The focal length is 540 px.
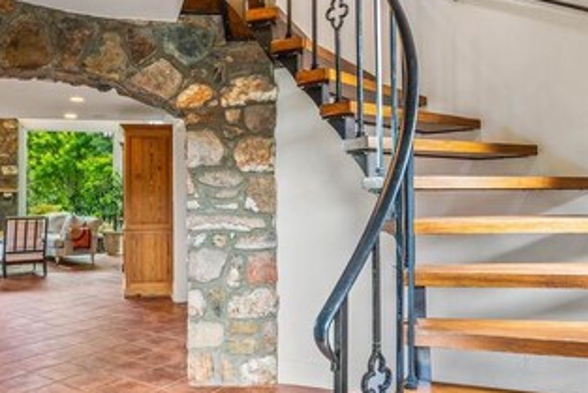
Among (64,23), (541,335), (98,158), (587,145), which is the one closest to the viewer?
(541,335)

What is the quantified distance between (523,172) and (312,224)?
1.15 meters

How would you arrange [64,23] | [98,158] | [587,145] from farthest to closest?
[98,158]
[64,23]
[587,145]

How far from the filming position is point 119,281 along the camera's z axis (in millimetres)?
6970

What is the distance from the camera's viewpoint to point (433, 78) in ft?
10.1

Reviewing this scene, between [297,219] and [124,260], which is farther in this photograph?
[124,260]

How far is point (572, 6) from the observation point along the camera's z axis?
2401mm

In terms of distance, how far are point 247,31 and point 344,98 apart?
0.85m

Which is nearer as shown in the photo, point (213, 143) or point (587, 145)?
point (587, 145)

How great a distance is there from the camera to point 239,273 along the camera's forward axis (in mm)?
3248

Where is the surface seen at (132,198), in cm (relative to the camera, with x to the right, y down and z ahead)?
(-180, 2, 577)

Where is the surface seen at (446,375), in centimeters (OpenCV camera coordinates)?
(77, 93, 291)

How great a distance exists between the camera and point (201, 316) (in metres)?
3.23

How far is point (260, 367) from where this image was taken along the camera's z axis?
328 cm

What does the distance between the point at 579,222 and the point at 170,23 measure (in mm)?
2328

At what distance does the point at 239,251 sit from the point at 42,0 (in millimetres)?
1774

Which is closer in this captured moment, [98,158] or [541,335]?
[541,335]

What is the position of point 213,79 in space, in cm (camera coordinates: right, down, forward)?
(-50, -70, 320)

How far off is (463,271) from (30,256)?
6813 millimetres

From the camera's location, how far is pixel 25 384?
10.3 feet

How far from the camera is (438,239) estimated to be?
2.92 metres

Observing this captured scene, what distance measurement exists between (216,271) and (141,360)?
103 centimetres

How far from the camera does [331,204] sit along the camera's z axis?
125 inches
